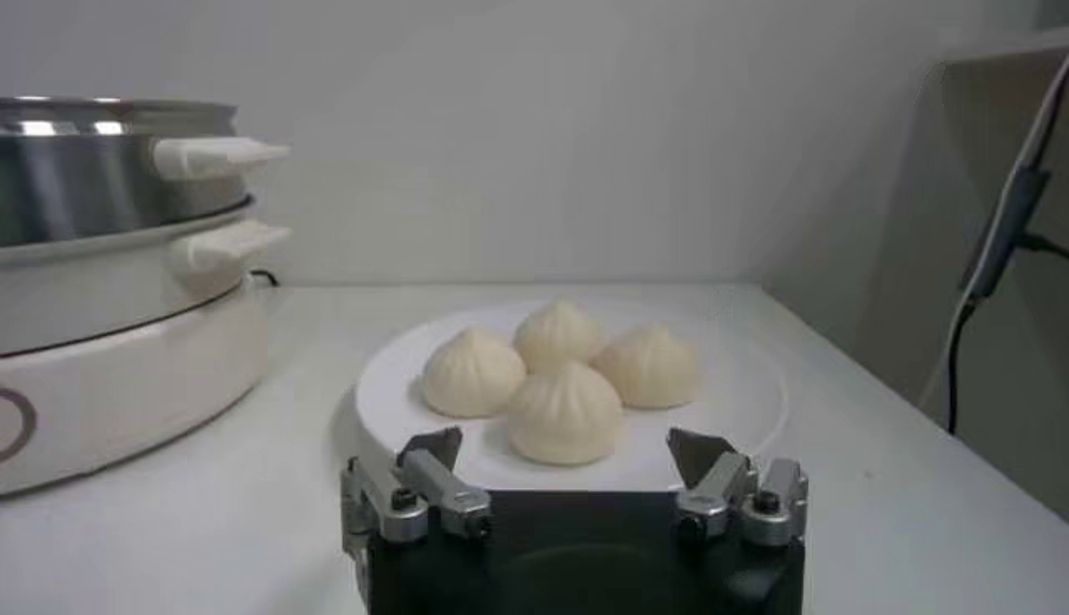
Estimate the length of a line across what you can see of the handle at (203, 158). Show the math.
Physical size ≈ 8.2 cm
Edge pixels: (152, 158), (281, 158)
Size in pixels = 281 - 152 = 129 px
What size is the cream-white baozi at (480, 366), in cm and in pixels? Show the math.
Physical size ≈ 7.0 cm
Edge pixels: (437, 410), (506, 341)
Size in pixels = √((506 - 437)² + (410 - 341)²) = 98 px
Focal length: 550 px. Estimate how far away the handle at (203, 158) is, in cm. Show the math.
Depth = focal length × physical size / size in pixels = 550 × 8.2 / 129 = 35.0 cm
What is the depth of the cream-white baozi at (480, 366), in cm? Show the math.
Depth = focal length × physical size / size in pixels = 550 × 7.0 / 98 = 39.3 cm
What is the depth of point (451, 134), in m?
0.66
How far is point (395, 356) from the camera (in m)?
0.45
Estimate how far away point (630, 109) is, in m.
0.66
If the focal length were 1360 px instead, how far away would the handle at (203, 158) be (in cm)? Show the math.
Depth = focal length × physical size / size in pixels = 1360 × 8.2 / 129 = 86.4 cm
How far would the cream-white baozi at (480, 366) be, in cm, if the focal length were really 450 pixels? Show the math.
Depth = focal length × physical size / size in pixels = 450 × 7.0 / 98 = 32.1 cm
